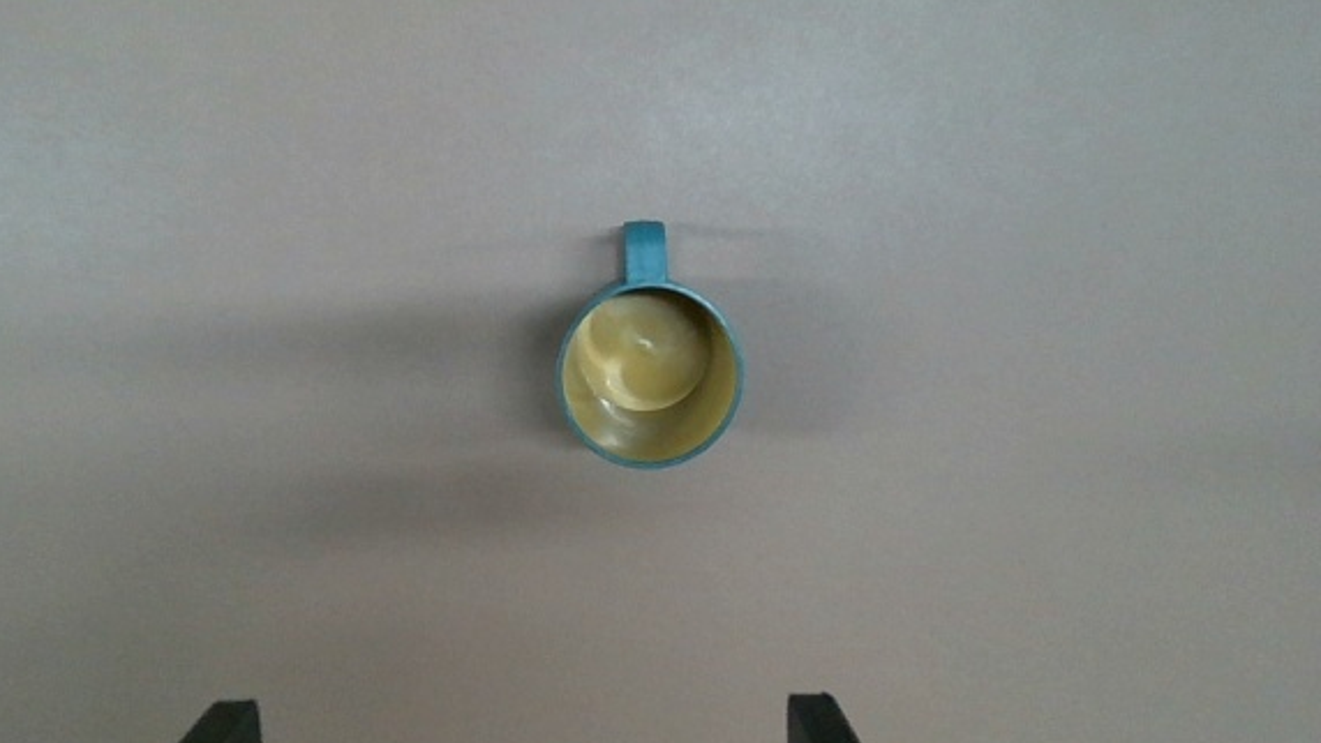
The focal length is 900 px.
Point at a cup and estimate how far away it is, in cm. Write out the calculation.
Position in the image: (652, 370)
Edge pixels: (605, 458), (694, 290)
Apparent size = √((694 - 605)² + (458 - 290)²) = 190 px
True size ≈ 9.4 cm
Distance from the camera = focal length × true size / apparent size = 900 × 9.4 / 190 = 44.5 cm
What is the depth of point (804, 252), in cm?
46.4
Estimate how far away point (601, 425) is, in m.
0.460
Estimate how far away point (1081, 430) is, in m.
0.475
